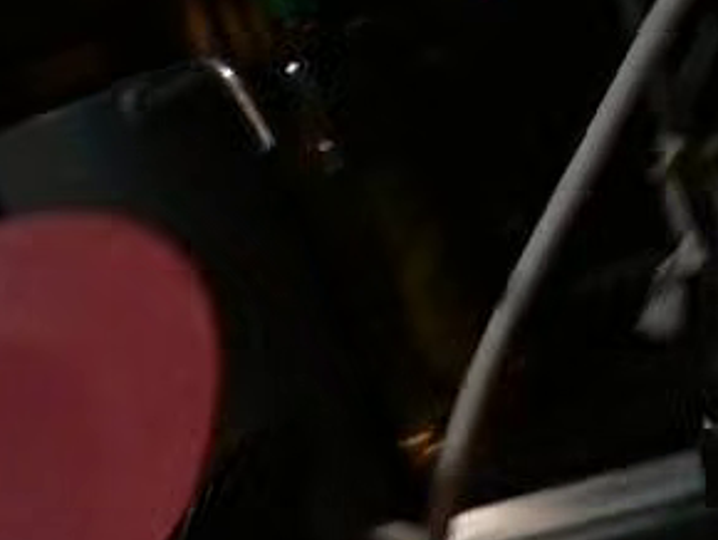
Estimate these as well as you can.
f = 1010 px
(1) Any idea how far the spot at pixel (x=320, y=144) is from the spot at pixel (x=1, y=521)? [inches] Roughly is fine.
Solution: 12 inches
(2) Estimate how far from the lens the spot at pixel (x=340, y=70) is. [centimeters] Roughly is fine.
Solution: 49 centimeters
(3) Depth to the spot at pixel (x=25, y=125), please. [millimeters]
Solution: 435 millimeters
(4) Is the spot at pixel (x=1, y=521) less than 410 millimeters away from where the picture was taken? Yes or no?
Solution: yes
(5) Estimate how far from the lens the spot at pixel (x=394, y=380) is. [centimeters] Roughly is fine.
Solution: 50 centimeters
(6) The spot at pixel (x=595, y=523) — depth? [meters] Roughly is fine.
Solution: 0.45 meters
